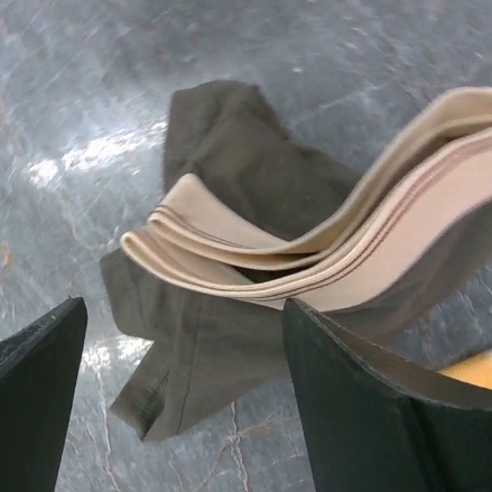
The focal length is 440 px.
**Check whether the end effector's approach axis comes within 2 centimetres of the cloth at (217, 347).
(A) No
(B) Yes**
A

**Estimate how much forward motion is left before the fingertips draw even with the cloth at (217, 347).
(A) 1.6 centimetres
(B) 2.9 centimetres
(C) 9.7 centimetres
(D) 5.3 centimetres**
A

